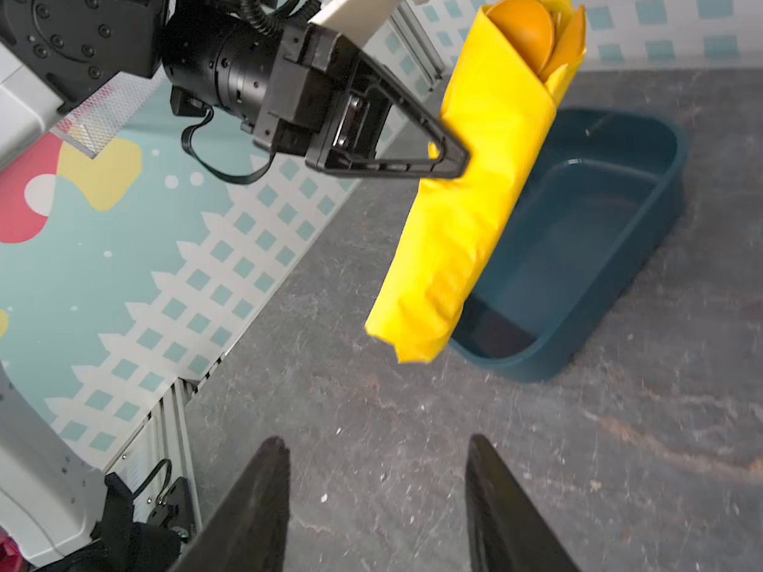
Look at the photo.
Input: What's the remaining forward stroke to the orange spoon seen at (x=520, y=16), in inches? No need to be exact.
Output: About 7 in.
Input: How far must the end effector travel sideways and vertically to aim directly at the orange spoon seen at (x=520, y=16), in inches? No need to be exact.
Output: Right: 3 in, then up: 3 in.
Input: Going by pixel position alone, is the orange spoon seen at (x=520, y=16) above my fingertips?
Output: Yes.
